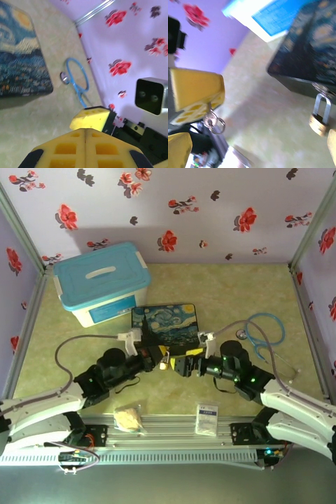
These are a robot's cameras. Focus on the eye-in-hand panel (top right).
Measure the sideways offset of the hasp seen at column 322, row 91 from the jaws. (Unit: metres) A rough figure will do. 0.09 m right
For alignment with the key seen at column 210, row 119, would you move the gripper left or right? Left
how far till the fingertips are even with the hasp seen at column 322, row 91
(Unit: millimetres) Around 102 mm
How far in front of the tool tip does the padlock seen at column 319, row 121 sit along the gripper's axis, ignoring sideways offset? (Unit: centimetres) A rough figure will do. Around 10 cm
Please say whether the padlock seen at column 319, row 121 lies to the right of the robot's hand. Yes
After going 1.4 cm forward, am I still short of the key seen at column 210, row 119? Yes
